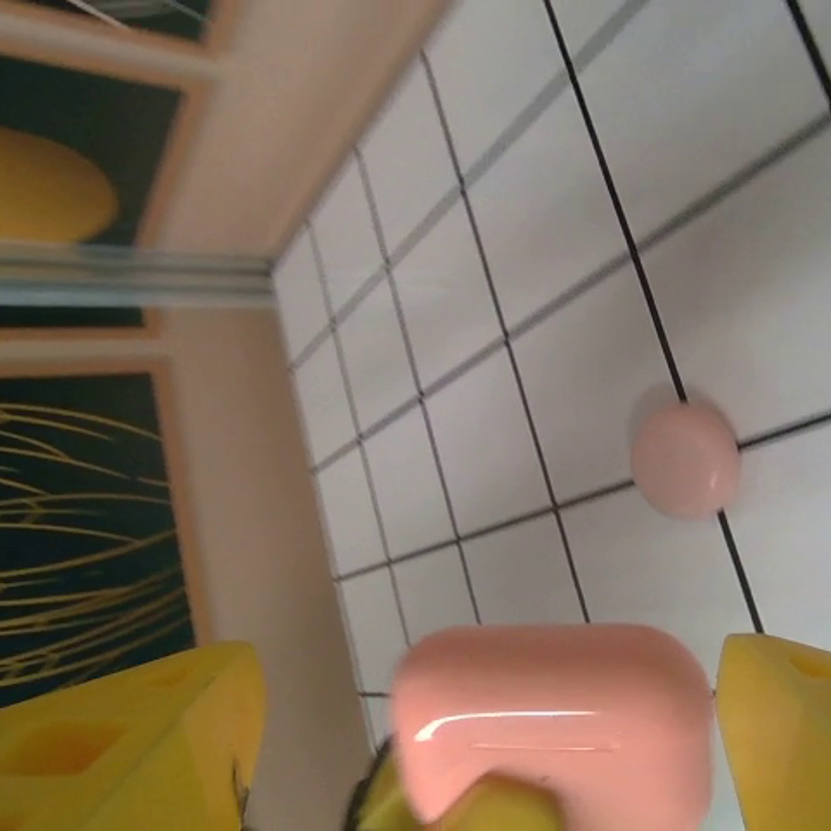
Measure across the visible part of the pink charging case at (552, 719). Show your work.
Physical span ≈ 2.8 cm
Endpoints: (552, 627), (552, 790)
Apparent span = 790 - 627 = 163 px
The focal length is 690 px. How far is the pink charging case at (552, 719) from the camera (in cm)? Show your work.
Distance from the camera = focal length × physical span / apparent span = 690 × 2.8 / 163 = 11.9 cm
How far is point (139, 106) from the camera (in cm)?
47.0
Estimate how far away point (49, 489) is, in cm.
57.0
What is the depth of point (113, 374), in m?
0.62
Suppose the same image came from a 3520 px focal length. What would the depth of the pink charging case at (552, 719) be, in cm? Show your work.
Distance from the camera = focal length × physical span / apparent span = 3520 × 2.8 / 163 = 60.5 cm
